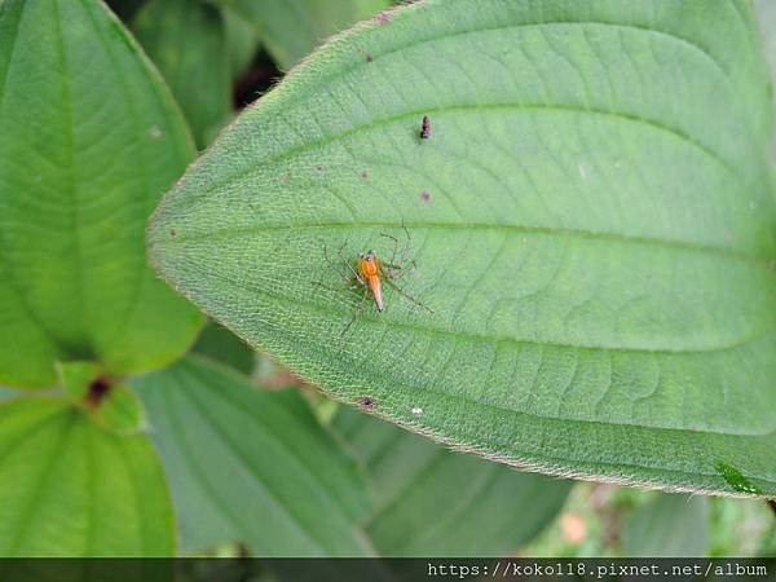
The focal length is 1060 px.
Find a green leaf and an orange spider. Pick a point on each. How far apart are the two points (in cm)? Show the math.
Green leaf: pixel (251, 464), depth: about 21.5 cm
Orange spider: pixel (374, 276), depth: about 14.4 cm
Difference in the image plane: about 4.6 cm
Depth difference = 21.5 - 14.4 = 7.1 cm
Straight-line distance = sqrt(difference in the image plane^2 + depth difference^2) = sqrt(4.6^2 + 7.1^2) = 8.5 cm
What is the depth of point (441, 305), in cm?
14.9
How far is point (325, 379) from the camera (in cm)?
13.9
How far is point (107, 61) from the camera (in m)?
0.166
